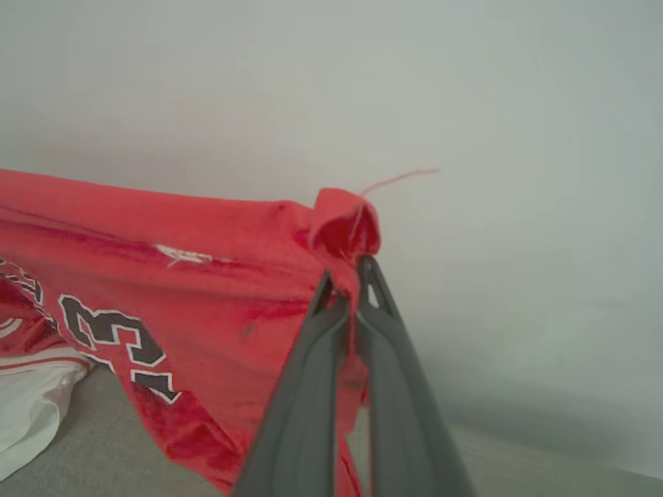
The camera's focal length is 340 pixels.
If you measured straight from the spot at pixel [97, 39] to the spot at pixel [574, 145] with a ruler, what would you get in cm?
34 cm

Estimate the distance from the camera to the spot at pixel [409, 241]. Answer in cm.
29 cm

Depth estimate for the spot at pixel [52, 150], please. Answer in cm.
32 cm

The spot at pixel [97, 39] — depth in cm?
24 cm

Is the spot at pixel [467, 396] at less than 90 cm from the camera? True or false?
true

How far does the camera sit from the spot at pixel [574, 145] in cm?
21 cm

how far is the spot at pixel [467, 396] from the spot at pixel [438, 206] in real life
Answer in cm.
28 cm

